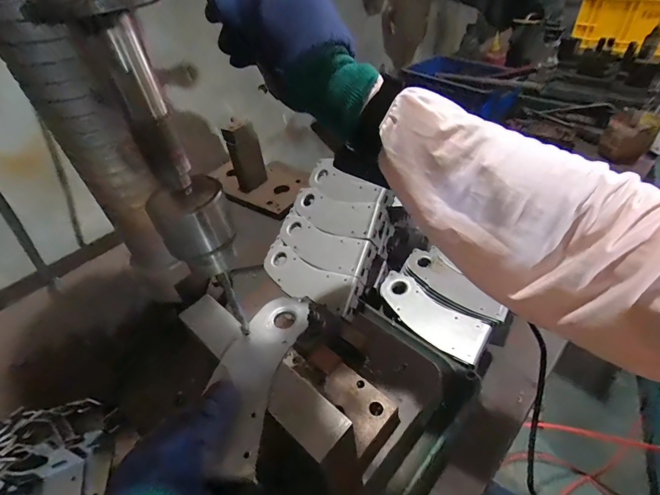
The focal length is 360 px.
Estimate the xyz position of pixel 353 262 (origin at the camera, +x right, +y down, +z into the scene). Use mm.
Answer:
(35, 22, 530)

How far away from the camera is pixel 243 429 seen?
0.286 metres

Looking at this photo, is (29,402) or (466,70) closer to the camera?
(29,402)

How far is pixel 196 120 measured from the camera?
116.8 cm

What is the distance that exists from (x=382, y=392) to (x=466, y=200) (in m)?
0.250

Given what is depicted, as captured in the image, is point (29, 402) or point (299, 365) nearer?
point (299, 365)

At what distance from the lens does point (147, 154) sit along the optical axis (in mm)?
214

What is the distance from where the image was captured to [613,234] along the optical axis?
0.224 m

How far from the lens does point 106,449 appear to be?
36.9 centimetres

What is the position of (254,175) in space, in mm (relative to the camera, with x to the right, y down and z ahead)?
(-181, -173, 858)

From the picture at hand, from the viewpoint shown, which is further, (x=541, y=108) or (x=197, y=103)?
(x=197, y=103)

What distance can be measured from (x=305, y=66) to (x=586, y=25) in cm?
165.0

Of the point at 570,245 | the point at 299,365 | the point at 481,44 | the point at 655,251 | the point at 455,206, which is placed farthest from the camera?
the point at 481,44

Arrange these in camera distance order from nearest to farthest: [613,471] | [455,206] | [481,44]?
[455,206] < [613,471] < [481,44]

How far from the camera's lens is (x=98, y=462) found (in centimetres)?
35.9

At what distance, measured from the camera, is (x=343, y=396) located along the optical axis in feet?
1.311

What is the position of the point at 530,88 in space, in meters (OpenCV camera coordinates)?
(0.532, -0.420, 0.945)

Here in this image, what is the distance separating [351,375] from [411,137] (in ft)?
0.905

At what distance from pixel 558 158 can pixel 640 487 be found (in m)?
1.196

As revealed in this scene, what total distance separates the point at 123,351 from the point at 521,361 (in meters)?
0.630

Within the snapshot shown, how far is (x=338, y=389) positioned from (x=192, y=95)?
1.099 m

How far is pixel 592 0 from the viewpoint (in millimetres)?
1274

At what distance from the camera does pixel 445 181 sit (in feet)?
0.901
